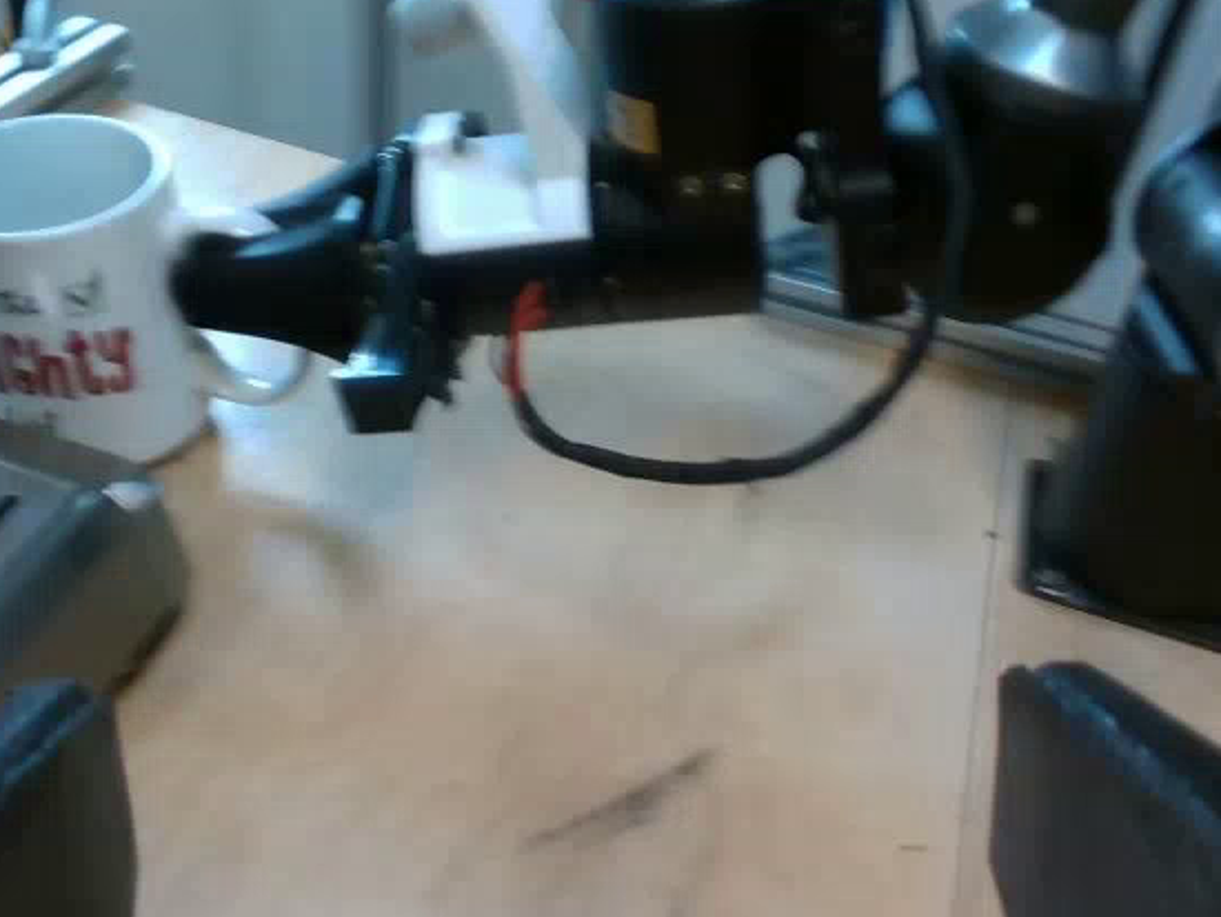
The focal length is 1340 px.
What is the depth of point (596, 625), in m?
0.436
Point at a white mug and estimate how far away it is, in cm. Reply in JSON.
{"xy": [43, 271], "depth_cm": 39.9}
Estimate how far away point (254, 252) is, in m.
0.421
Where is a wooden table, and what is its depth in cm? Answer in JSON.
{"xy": [656, 638], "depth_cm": 43.5}
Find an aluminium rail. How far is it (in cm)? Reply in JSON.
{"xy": [21, 74], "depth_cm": 63.0}
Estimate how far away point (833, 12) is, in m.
0.337
